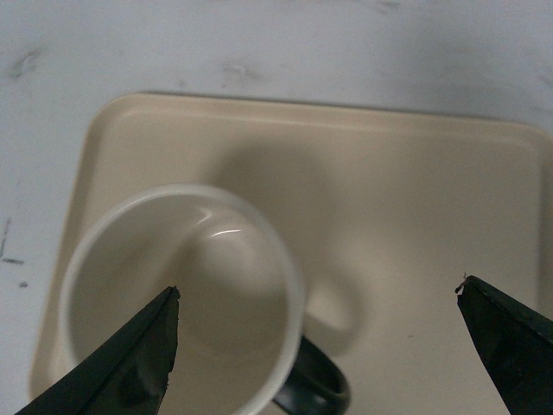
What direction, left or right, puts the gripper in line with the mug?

Left

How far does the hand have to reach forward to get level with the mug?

9.9 cm

